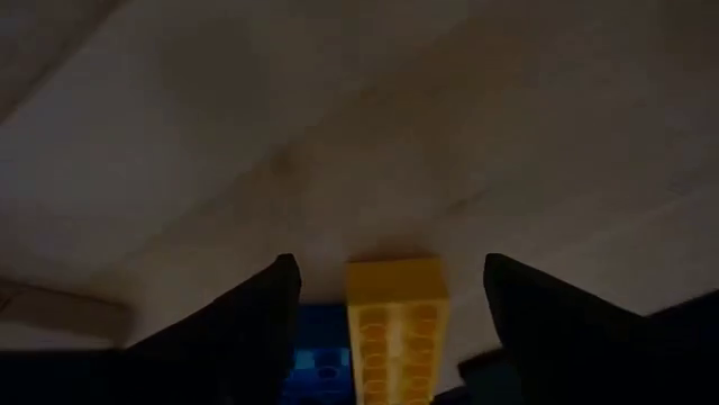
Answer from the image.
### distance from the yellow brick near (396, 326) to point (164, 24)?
10.5 cm

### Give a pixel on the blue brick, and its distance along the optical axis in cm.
(320, 351), 12.6 cm

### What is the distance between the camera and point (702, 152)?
11.0 cm

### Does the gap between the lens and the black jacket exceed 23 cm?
not in view

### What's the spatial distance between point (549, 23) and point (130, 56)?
10.0 cm

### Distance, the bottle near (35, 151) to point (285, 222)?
not visible

